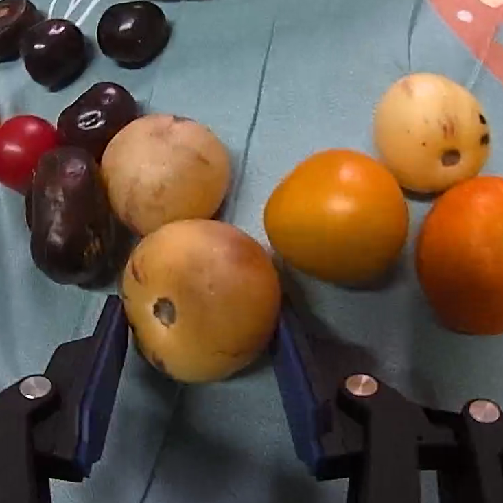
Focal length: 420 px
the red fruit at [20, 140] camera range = 152 millimetres
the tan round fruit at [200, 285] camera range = 99 millimetres
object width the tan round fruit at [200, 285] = 41 millimetres
